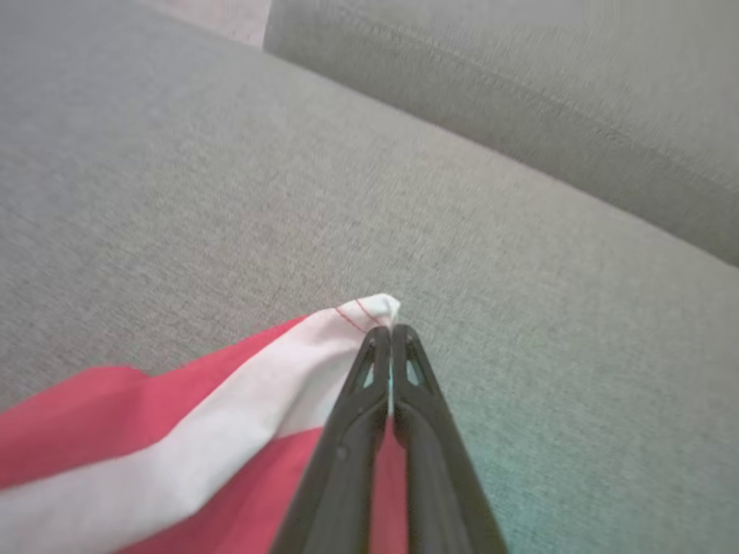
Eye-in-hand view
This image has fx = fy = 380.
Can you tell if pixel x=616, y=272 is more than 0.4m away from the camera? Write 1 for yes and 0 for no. 0
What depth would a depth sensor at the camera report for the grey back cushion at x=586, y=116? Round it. The estimated depth of the grey back cushion at x=586, y=116 from the camera is 0.30m.
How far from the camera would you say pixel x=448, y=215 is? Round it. The camera is separated from pixel x=448, y=215 by 0.18m.
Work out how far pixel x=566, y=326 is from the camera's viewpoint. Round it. In this image, the depth of pixel x=566, y=326 is roughly 0.16m.
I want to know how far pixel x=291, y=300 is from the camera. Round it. From where the picture was taken, pixel x=291, y=300 is about 0.15m away.
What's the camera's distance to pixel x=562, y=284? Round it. The camera is separated from pixel x=562, y=284 by 0.17m.
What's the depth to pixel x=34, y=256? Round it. From where the picture was taken, pixel x=34, y=256 is about 0.15m away.
